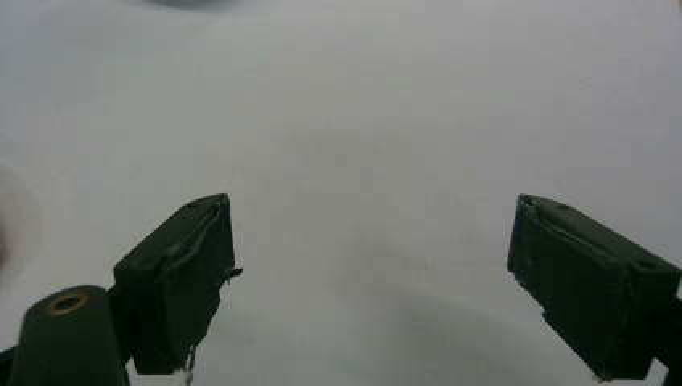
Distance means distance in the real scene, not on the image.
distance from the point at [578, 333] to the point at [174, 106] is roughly 21.3 centimeters
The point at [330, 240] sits 15.2 centimeters from the camera.
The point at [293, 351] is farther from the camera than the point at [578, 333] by 5.6 centimeters.
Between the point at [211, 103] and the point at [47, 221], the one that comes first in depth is the point at [47, 221].
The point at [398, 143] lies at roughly 18.2 centimeters from the camera.
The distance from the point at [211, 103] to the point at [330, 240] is 11.5 centimeters.
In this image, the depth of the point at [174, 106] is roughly 20.4 centimeters.
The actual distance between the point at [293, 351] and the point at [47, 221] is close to 13.3 centimeters.
